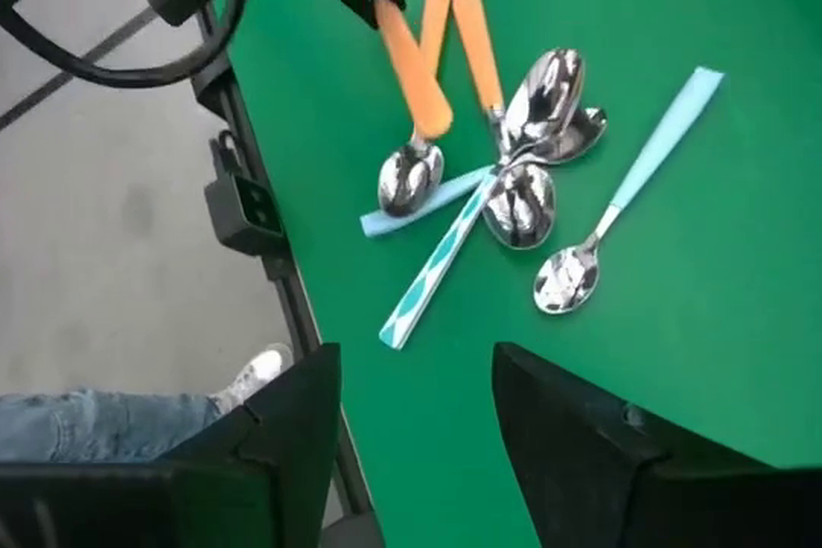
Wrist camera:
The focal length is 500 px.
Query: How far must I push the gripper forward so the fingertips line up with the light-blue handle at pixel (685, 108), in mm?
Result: 184 mm
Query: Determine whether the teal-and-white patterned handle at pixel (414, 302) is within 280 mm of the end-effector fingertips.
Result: yes
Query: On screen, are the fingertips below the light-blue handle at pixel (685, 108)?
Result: yes
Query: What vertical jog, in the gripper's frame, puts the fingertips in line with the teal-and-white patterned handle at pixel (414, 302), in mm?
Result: 63 mm down
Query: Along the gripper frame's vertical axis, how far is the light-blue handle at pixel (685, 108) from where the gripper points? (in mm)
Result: 48 mm up
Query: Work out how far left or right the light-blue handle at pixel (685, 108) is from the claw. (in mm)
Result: 161 mm right
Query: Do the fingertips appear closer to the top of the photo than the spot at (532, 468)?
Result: yes
